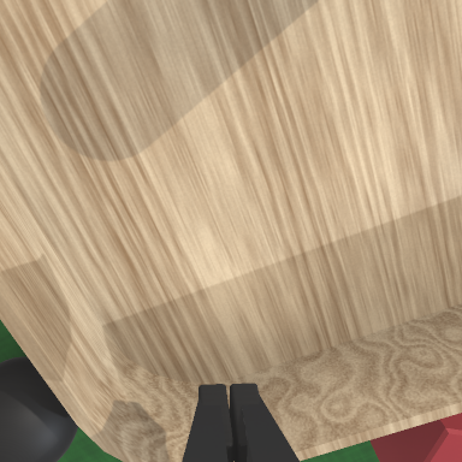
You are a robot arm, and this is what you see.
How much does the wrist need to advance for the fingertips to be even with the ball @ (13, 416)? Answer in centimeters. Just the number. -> 1.3
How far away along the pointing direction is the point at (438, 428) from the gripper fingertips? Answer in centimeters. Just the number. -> 1.6
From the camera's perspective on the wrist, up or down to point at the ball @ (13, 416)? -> down
